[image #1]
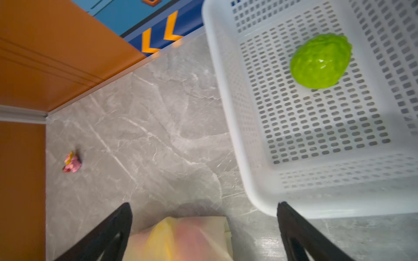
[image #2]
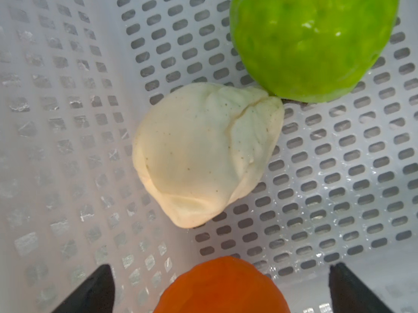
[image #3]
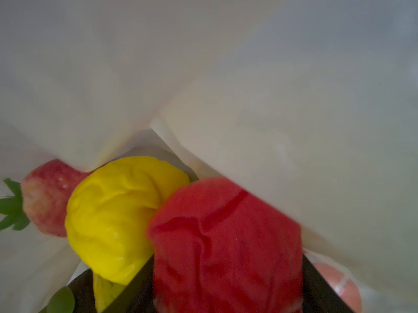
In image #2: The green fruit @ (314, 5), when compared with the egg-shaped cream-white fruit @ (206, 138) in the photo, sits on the right.
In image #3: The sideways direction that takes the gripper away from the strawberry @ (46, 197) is right.
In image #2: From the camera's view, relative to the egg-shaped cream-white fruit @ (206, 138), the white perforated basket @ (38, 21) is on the left.
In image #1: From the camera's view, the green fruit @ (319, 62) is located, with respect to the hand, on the right.
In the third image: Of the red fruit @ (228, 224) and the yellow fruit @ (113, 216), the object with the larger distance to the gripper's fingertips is the yellow fruit.
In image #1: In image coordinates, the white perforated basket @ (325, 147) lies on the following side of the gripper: right.
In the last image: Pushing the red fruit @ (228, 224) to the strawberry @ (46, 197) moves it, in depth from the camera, farther
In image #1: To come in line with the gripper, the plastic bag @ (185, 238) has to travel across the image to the right.
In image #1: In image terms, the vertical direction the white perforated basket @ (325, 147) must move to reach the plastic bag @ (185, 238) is down.
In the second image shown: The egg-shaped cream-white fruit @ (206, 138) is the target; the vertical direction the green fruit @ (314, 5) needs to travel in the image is down.
